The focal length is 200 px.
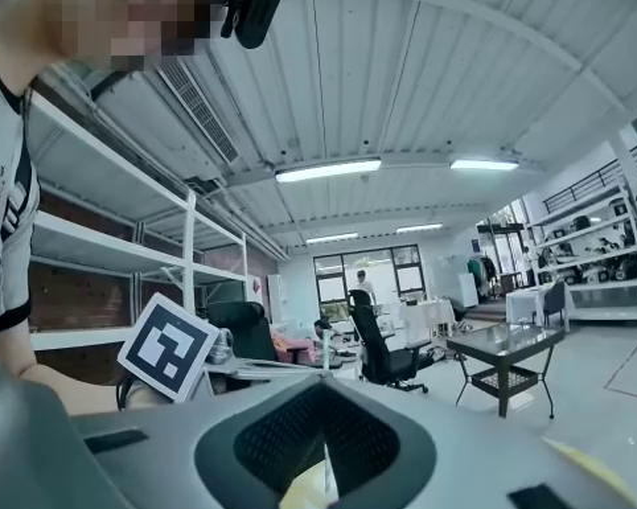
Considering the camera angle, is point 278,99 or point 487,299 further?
point 487,299

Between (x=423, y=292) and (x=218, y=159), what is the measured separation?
438.4 cm

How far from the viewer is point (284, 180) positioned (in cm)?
202.4

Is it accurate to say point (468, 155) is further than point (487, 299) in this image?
No

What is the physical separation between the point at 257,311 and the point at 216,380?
3.369 ft

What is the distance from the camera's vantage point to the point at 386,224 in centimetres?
392.0

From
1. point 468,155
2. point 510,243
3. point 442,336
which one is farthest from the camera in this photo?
point 510,243

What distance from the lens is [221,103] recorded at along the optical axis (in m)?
1.385

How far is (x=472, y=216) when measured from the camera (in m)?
3.680

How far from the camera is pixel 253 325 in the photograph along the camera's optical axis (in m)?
1.050

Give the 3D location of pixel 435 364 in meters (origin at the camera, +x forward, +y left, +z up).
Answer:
(2.002, -1.432, -1.319)

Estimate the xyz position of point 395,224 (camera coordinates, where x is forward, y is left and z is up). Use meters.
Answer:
(3.966, -1.589, 0.647)

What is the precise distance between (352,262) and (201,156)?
330.8 cm

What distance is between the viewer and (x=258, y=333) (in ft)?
3.445

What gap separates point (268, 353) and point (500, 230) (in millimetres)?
5493

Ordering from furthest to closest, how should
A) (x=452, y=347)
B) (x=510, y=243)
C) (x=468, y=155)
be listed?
(x=510, y=243) → (x=468, y=155) → (x=452, y=347)

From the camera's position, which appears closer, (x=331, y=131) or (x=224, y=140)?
(x=224, y=140)

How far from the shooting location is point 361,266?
4177 millimetres

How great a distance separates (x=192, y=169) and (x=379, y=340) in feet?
7.287

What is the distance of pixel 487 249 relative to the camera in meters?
3.892

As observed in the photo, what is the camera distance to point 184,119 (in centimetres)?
126.2

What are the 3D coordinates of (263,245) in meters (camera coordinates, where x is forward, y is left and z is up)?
(3.676, 1.022, 0.180)

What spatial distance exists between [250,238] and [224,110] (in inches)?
83.90
